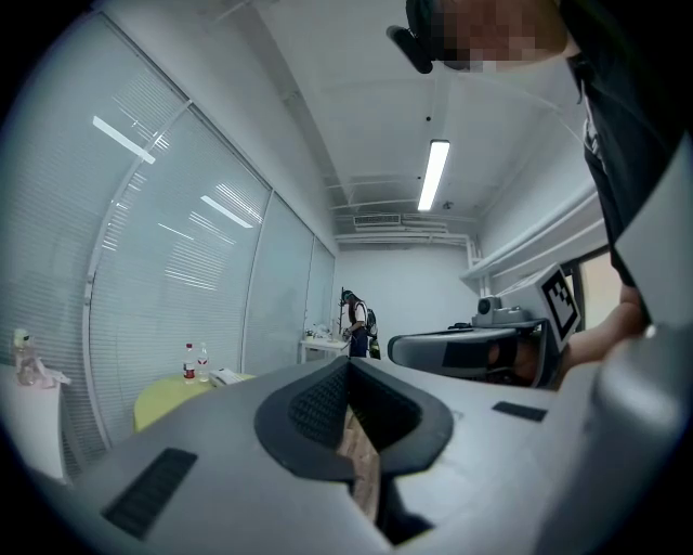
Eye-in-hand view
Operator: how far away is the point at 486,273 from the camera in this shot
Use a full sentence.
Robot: The picture puts the point at 486,273 at a depth of 257 centimetres.
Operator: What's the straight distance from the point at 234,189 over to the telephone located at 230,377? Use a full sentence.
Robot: The straight-line distance between the point at 234,189 and the telephone located at 230,377 is 136 centimetres.
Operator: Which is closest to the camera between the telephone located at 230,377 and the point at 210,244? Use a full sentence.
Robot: Looking at the telephone located at 230,377 and the point at 210,244, what sits nearer the lens is the telephone located at 230,377.
